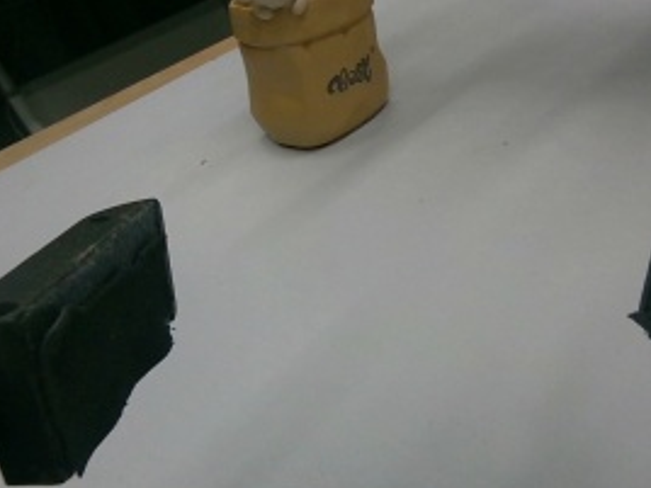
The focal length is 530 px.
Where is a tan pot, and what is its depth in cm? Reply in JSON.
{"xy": [314, 57], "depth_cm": 27.0}
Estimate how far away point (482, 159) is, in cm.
26.3
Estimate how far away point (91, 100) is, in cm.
156.8
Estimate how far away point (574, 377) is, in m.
0.164
